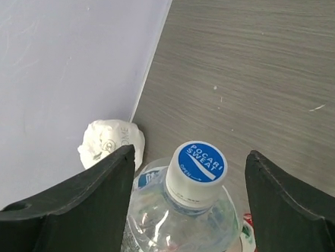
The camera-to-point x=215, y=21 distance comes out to 0.614 m.
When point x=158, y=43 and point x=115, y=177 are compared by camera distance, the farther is point x=158, y=43.
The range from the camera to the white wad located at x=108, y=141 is 0.666 m.
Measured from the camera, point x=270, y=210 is 0.096 m away.
